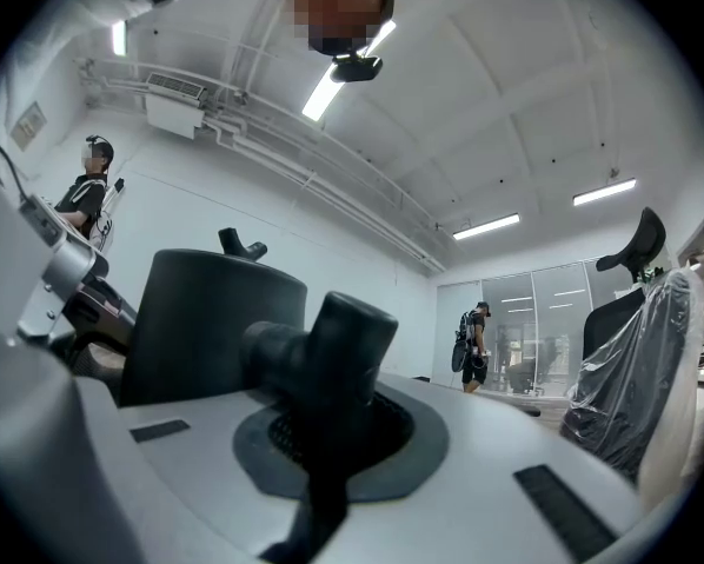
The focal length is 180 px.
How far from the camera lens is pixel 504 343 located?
2.97 meters

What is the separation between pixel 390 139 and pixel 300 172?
1.67m

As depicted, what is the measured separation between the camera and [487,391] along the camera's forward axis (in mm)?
2848

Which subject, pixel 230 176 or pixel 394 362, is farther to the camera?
pixel 394 362

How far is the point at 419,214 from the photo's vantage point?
3.92m

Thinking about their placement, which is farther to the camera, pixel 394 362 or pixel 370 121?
pixel 394 362

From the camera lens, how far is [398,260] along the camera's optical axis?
4139mm

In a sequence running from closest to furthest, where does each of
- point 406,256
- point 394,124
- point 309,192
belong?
point 394,124 → point 309,192 → point 406,256

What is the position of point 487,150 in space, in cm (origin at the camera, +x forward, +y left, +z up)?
(222.4, -237.4, 227.3)

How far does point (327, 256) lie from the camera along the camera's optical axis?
3038mm

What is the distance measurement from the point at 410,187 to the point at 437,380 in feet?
14.81

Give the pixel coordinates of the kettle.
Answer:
(211, 320)

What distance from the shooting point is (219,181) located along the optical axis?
2.10 m

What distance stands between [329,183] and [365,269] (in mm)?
1724

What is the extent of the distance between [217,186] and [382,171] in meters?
2.97

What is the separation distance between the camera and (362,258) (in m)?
3.49

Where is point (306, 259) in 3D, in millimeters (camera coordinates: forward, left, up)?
(2803, 734, 365)

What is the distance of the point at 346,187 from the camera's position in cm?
324.4
